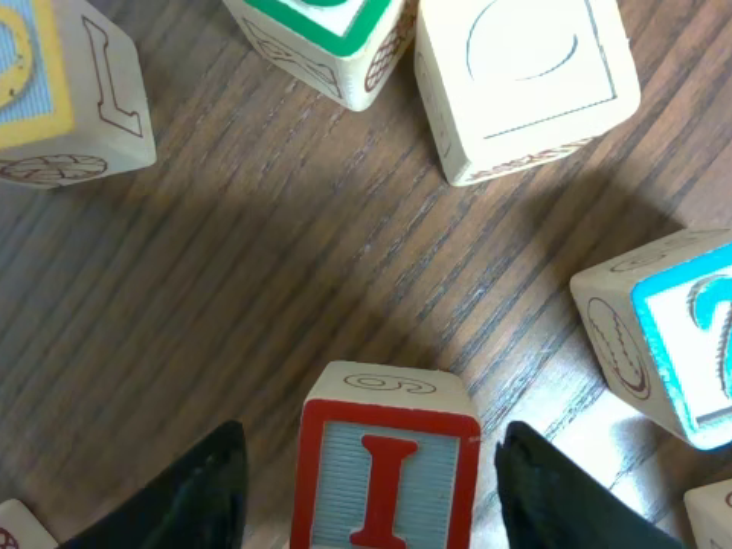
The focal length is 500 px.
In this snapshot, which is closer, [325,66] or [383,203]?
[325,66]

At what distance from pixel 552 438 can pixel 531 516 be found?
0.160 feet

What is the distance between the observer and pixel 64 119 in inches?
3.32

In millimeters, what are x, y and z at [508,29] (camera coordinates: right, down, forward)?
(23, -39, 78)

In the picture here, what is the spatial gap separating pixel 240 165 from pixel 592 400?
3.75 inches

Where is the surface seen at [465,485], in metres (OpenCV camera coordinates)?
(0.016, 0.035, 0.081)

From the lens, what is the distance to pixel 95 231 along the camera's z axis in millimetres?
115

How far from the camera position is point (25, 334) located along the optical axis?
11.7 centimetres

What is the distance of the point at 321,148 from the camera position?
112 mm

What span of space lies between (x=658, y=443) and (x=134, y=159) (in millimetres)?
131

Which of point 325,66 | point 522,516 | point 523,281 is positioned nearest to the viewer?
point 522,516

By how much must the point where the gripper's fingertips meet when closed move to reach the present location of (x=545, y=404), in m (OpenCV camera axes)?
(0.041, -0.005, 0.015)

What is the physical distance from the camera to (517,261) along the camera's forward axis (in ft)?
0.361

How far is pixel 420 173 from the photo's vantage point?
111 mm

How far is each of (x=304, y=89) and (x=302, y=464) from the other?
79mm

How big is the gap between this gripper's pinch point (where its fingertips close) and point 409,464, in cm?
1.6

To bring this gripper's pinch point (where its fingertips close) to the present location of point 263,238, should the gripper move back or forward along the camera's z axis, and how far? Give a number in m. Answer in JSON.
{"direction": "forward", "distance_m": 0.018}

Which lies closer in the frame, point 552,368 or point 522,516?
point 522,516

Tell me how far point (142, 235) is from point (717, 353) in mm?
116

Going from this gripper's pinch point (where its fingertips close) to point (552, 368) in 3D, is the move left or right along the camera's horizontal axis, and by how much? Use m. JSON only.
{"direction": "right", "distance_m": 0.042}

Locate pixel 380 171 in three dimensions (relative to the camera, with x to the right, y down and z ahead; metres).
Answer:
(0.003, -0.023, 0.111)

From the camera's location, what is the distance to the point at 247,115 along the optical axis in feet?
0.370

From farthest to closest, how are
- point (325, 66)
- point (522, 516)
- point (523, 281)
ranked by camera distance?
1. point (523, 281)
2. point (325, 66)
3. point (522, 516)

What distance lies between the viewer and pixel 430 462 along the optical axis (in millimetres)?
81

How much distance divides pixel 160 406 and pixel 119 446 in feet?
0.046

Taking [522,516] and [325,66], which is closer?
[522,516]

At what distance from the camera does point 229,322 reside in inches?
4.49
